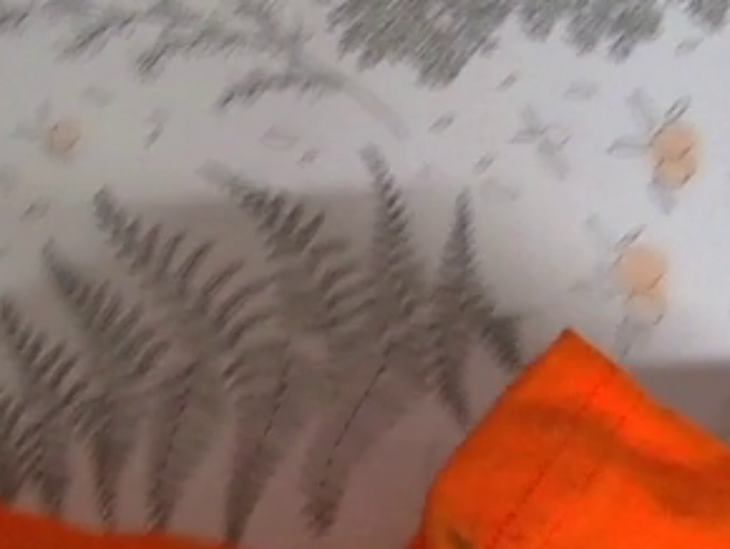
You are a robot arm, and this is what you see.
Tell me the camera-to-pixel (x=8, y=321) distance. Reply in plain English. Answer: About 24.8cm from the camera.
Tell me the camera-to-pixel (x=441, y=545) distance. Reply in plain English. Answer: About 22.6cm from the camera.
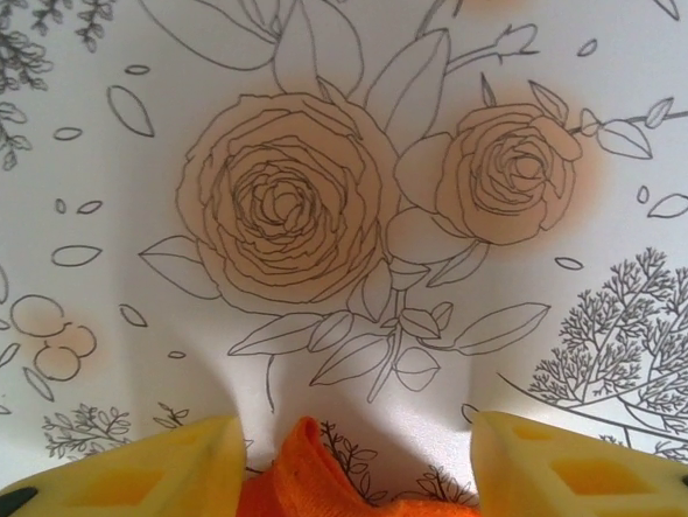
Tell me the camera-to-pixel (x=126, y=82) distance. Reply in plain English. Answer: About 7.6cm from the camera.
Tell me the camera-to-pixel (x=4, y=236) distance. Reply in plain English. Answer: About 8.1cm from the camera.
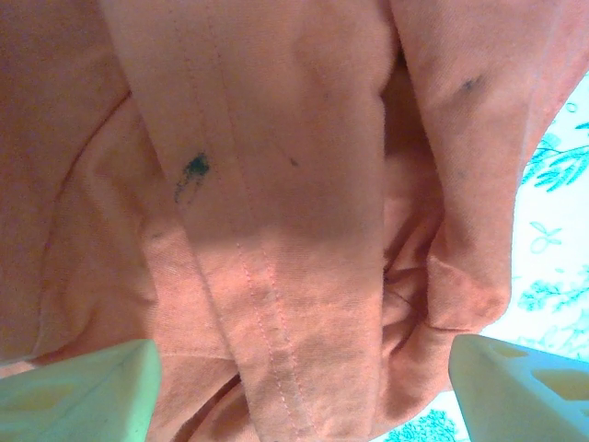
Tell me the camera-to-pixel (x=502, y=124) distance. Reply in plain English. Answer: About 9.5cm from the camera.
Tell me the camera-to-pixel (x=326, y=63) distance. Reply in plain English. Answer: About 9.7cm from the camera.
